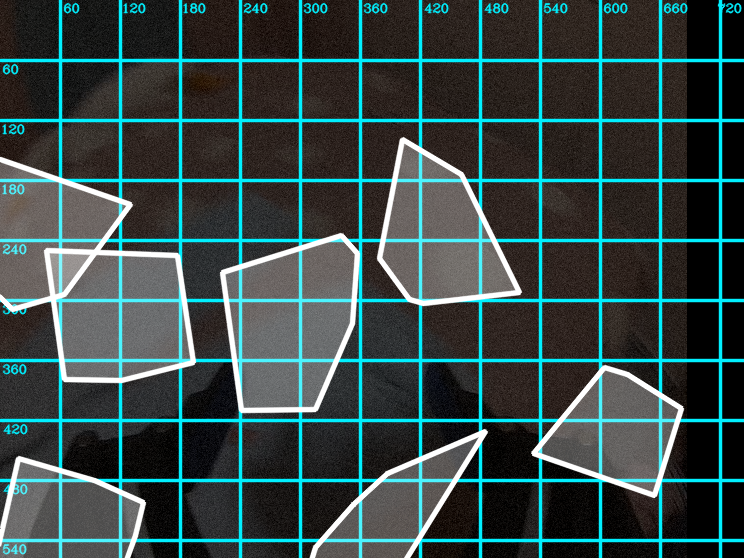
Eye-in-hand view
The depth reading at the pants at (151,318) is 248 mm.
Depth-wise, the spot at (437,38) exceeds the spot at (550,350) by 575 mm.
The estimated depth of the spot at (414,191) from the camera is 343 mm.
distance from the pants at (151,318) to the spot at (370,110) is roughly 544 mm
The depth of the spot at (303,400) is 187 mm.
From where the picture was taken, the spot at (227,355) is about 214 mm away.
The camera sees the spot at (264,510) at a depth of 140 mm.
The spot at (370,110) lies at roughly 547 mm from the camera.
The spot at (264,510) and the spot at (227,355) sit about 119 mm from each other.
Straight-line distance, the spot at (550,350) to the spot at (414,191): 233 mm.
